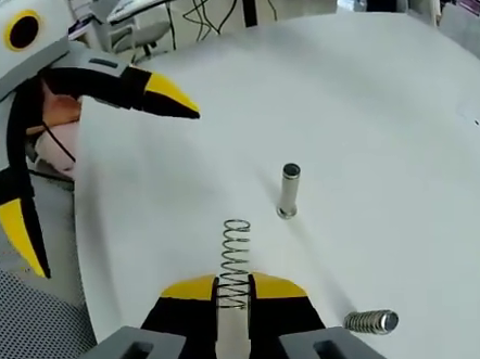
Teleop here, how wide is the spring seen at [234, 287] so I can set the jaws? I need it in inches.
Answer: 0.8
